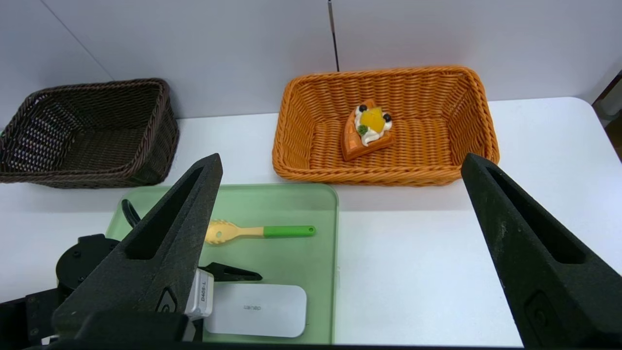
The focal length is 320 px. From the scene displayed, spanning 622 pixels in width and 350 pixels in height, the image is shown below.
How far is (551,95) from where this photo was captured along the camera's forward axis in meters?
0.522

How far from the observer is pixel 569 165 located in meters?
0.459

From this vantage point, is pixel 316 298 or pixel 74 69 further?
pixel 74 69

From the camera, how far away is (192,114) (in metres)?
0.630

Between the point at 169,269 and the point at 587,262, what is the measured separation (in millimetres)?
97

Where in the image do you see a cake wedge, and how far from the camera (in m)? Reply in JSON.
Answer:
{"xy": [366, 129], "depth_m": 0.469}

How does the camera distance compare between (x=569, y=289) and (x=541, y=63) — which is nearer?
(x=569, y=289)

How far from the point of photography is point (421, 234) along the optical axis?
1.445ft

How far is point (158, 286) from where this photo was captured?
6.9 centimetres

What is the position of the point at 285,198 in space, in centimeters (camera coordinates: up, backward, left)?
(-3.4, -50.3, 4.3)

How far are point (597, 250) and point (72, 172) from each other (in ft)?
2.423

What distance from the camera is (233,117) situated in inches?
24.42

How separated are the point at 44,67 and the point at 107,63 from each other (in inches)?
5.03

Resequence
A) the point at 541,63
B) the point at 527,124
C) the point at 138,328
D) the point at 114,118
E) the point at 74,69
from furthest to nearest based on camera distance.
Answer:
the point at 114,118
the point at 74,69
the point at 527,124
the point at 541,63
the point at 138,328

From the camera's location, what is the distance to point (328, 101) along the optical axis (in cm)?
54.0

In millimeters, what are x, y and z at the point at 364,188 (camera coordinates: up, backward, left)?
(-18, -492, -79)

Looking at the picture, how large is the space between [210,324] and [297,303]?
0.114 meters

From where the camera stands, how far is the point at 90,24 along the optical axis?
469mm
